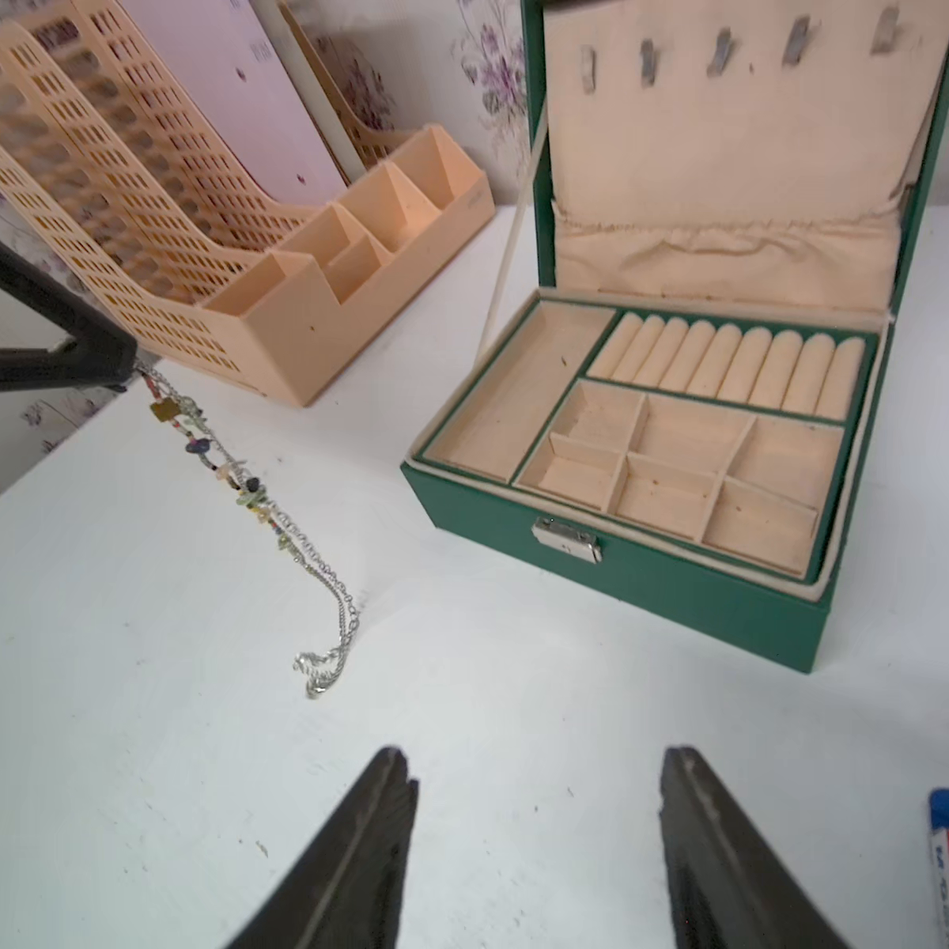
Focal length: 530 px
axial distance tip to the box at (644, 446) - 0.211 m
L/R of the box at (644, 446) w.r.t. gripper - right
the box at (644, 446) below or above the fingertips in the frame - above
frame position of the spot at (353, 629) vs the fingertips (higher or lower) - higher
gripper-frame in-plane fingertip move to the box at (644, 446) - right 0.064 m, then down 0.034 m
